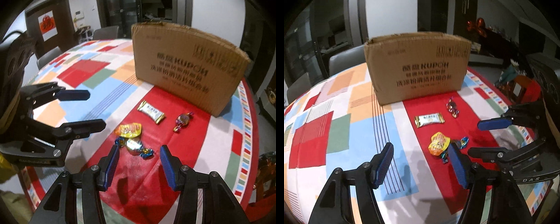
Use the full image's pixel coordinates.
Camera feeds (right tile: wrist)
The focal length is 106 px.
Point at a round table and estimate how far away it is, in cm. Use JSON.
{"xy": [335, 120], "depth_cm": 21.9}
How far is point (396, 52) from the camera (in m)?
0.161
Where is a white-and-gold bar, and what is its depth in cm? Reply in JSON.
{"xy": [429, 119], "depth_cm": 21.3}
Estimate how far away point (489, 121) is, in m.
0.139
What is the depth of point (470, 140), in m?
0.192
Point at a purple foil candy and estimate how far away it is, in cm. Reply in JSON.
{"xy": [452, 107], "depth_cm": 22.8}
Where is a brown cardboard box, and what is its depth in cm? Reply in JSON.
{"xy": [417, 69], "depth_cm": 20.1}
